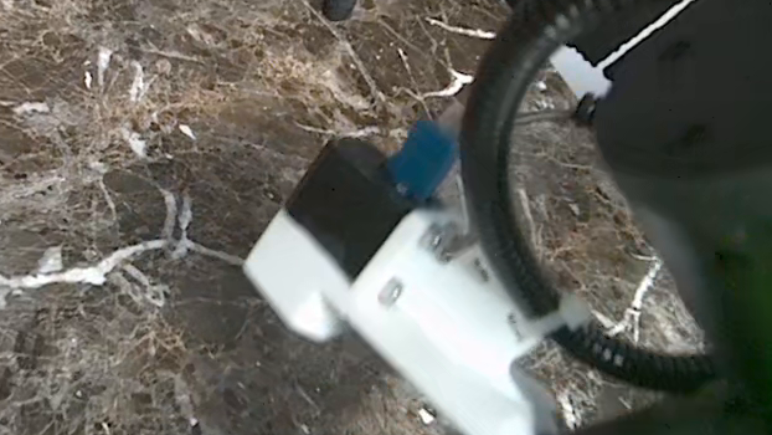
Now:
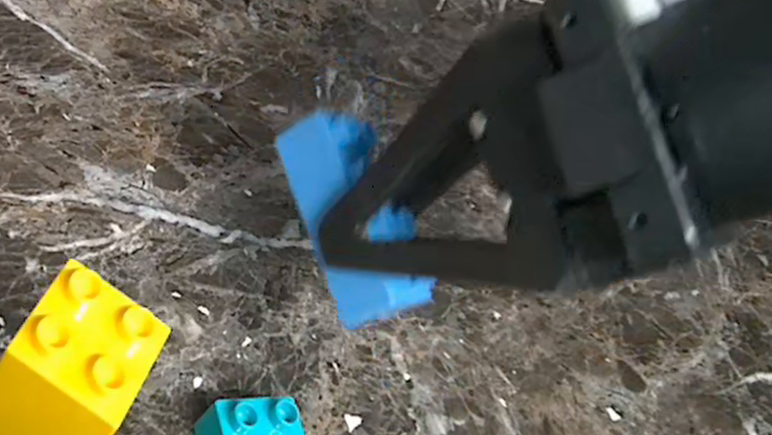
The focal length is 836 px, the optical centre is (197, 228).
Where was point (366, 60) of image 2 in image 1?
[147, 33]
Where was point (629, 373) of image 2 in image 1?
hidden
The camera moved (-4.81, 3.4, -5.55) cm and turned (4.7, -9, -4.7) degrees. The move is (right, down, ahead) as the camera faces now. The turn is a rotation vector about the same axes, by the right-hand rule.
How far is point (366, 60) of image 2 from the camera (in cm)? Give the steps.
Match in image 1: (147, 33)
Lens distortion: small, but non-square pixels can throw off triangulation
Estimated depth ≈ 46.7 cm
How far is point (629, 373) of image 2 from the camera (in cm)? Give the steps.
Match in image 1: hidden, so can't triangulate
Estimated depth ≈ 41.3 cm
